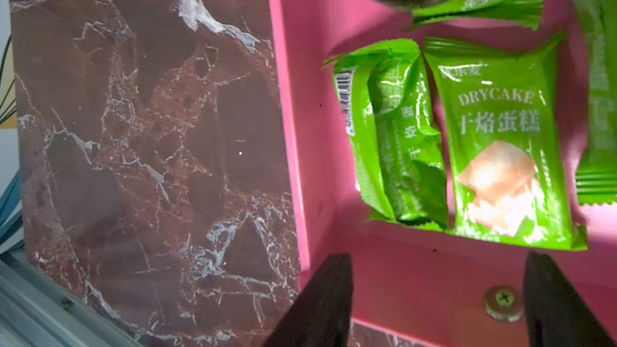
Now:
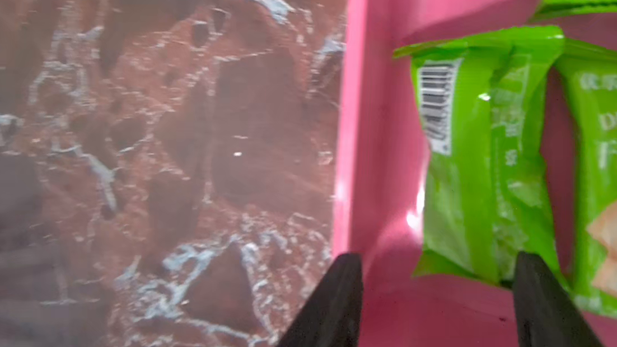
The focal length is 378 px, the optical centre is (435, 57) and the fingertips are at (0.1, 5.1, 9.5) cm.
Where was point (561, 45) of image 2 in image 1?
[418, 49]
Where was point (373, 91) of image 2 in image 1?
[313, 95]
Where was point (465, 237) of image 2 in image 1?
[375, 195]
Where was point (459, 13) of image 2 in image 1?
[365, 28]
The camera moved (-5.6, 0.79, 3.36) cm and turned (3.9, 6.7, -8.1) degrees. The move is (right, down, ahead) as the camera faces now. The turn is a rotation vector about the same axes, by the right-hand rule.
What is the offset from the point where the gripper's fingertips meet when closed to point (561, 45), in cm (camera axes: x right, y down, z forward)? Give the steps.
Match in image 1: (418, 49)
Lens distortion: small
With the camera's turn undone = (418, 49) rotated by (-3.9, -6.7, 8.1) degrees = (373, 69)
Disparity in x = 373 − 561 = -188 px
Pixels from centre = 373 − 435 = -62 px
Depth = (focal length × move right − pixels from centre × move ahead) / disparity = (378 × (-5.6) − (-62) × 3.36) / (-188) = (-2116.8 − (-208.32)) / (-188) = -1908.48 / (-188) = 10.2 cm
Right of the camera = (x − centre x) × depth / focal length = (561 − 435) × 10.2 / 378 = 3.4 cm
Down from the camera = (y − centre y) × depth / focal length = (45 − 57) × 10.2 / 378 = -0.3 cm
Offset = (right, down, depth) − fingertips = (3.4, -0.3, 10.2) − (0.1, 5.1, 9.5) = (3.3, -5.4, 0.7) cm
Between the fingers? no
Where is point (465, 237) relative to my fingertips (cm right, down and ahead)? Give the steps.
Match in image 1: (375, 195)
Lens distortion: small
With the camera's turn undone = (375, 195) rotated by (-3.9, -6.7, 8.1) degrees = (304, 216)
Disparity in x = 304 − 465 = -161 px
Pixels from centre = 304 − 435 = -131 px
Depth = (focal length × move right − pixels from centre × move ahead) / disparity = (378 × (-5.6) − (-131) × 3.36) / (-161) = (-2116.8 − (-440.16)) / (-161) = -1676.64 / (-161) = 10.4 cm
Right of the camera ≈ 0.8 cm
Down from the camera ≈ 4.6 cm
Offset = (right, down, depth) − fingertips = (0.8, 4.6, 10.4) − (0.1, 5.1, 9.5) = (0.7, -0.5, 0.9) cm
Between the fingers? maybe
